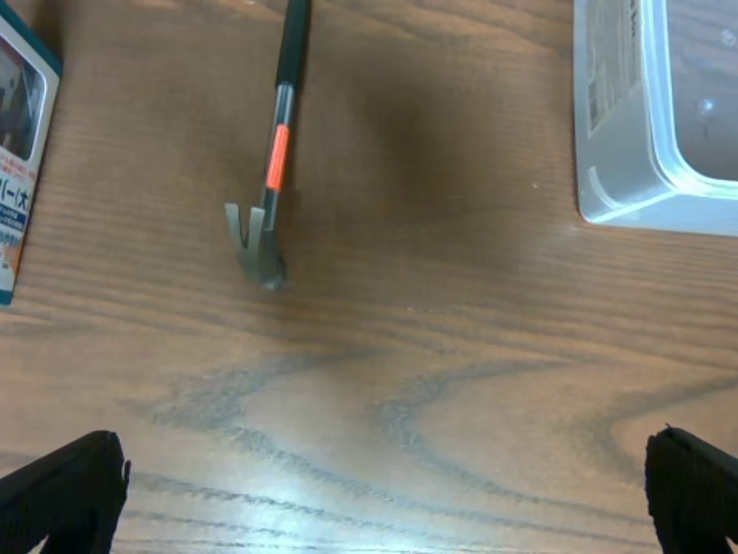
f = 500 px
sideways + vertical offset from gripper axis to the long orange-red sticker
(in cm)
5.9 centimetres left, 1.7 centimetres up
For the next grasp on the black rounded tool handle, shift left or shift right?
left
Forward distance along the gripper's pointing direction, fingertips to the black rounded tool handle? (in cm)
21.6 centimetres
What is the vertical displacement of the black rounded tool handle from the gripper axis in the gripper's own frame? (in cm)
5.5 centimetres up
